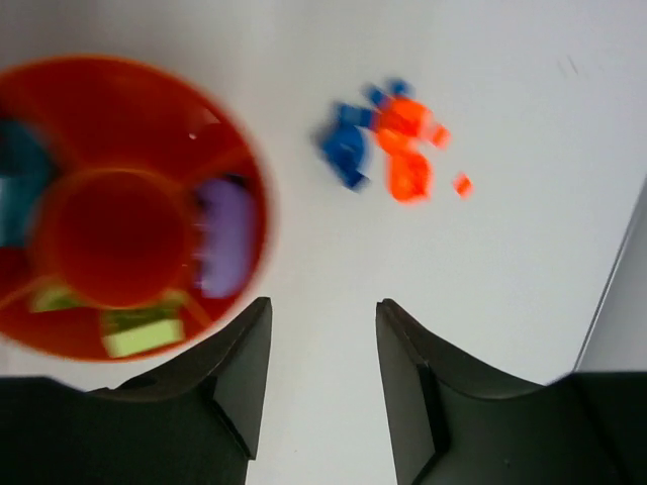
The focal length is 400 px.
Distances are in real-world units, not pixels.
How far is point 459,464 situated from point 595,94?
50.8cm

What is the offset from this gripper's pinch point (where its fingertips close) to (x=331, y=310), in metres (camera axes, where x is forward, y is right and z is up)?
(0.225, 0.003, -0.038)

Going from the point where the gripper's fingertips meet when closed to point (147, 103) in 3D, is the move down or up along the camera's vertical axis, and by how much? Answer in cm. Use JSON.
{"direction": "up", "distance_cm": 9.0}

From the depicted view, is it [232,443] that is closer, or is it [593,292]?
[232,443]

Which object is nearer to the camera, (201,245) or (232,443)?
(232,443)

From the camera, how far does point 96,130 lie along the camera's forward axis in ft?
0.620

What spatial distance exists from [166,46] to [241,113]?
61mm

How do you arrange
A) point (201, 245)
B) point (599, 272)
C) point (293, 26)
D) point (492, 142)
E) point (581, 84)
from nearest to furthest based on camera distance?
point (201, 245) → point (293, 26) → point (492, 142) → point (581, 84) → point (599, 272)

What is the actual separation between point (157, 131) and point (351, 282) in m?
0.223

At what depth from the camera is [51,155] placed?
0.193 m

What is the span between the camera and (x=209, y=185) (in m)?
0.191

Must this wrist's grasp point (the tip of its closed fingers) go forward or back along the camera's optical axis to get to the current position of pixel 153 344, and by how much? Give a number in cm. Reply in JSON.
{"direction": "forward", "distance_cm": 5.8}

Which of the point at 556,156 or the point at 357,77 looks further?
the point at 556,156

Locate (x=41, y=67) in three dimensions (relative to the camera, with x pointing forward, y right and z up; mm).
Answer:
(157, -115, 72)

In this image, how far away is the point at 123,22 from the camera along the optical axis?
0.235 m

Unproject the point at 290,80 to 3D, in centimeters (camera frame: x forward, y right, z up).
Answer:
(28.9, -2.9, 12.2)

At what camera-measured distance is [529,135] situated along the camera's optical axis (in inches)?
16.28

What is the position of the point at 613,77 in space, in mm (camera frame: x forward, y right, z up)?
(440, 316, 191)

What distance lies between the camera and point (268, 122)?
29.2 cm

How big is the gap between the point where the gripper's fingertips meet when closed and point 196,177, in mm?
96

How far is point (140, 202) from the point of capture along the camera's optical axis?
0.184 m

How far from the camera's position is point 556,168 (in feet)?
1.470

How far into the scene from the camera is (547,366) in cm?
57.8

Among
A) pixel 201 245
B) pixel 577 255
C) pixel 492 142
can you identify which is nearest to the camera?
pixel 201 245

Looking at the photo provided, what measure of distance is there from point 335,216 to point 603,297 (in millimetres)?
476

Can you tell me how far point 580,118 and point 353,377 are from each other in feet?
1.245

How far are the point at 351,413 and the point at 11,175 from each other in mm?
369
